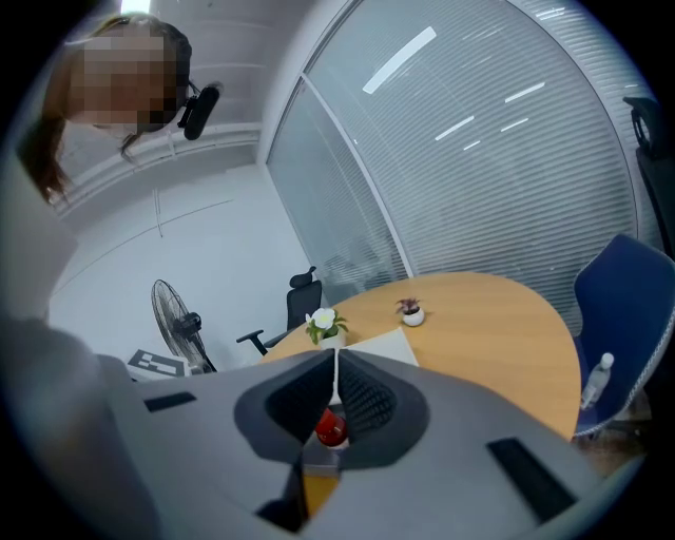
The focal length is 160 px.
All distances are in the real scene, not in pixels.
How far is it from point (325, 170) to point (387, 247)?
2.304ft

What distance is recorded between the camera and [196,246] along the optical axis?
1311 mm

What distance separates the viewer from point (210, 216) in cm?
140.6

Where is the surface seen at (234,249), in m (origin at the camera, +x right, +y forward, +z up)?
(-1.130, 1.495, 0.233)

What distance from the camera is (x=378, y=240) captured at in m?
0.957

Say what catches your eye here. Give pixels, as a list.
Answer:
- bottle (329, 426)

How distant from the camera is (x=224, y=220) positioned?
147.3cm

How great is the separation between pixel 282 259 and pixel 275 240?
23.0 cm

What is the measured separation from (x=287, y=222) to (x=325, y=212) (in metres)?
0.770

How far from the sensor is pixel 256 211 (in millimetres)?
1650

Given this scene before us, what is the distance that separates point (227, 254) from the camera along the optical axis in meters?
1.454

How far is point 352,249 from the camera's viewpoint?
3.810 feet

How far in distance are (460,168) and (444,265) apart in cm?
44.7

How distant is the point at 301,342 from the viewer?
650 mm

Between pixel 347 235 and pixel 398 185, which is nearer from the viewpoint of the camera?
pixel 398 185

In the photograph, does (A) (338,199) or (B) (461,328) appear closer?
(B) (461,328)

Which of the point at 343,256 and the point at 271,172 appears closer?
the point at 343,256

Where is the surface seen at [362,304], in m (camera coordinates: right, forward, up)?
(0.107, 0.805, -0.169)
